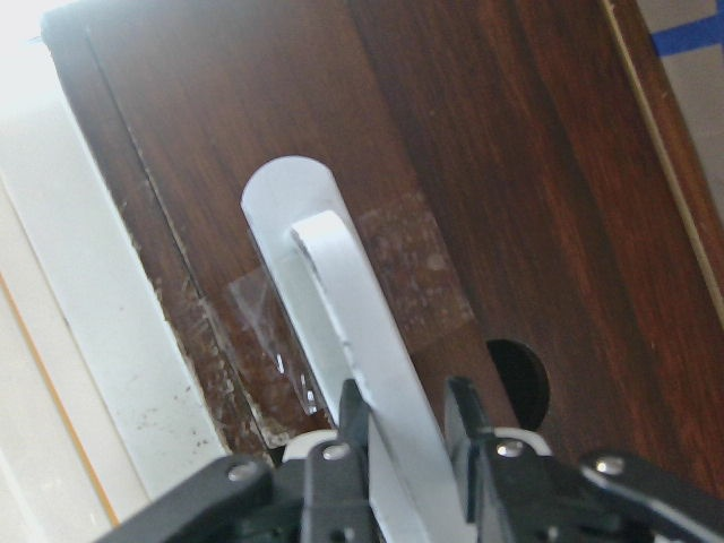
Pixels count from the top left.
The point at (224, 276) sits 169mm from the camera.
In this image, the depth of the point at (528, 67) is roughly 195mm.
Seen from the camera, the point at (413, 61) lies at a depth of 186mm.
